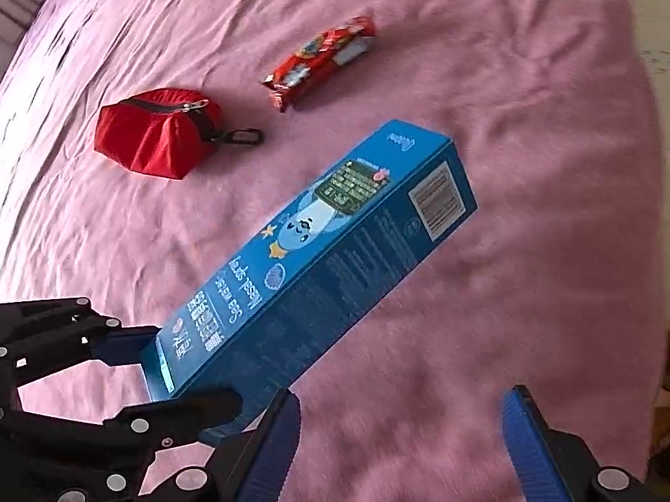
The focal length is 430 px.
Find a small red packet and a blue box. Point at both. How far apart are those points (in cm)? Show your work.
Small red packet: pixel (333, 48), depth: about 28.3 cm
Blue box: pixel (350, 238), depth: about 17.1 cm
Difference in the image plane: about 16.1 cm
Depth difference = 28.3 - 17.1 = 11.2 cm
Total distance = sqrt(difference in the image plane^2 + depth difference^2) = sqrt(16.1^2 + 11.2^2) = 19.6 cm
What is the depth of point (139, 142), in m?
0.343
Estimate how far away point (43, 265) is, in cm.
42.8
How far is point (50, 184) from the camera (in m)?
0.472
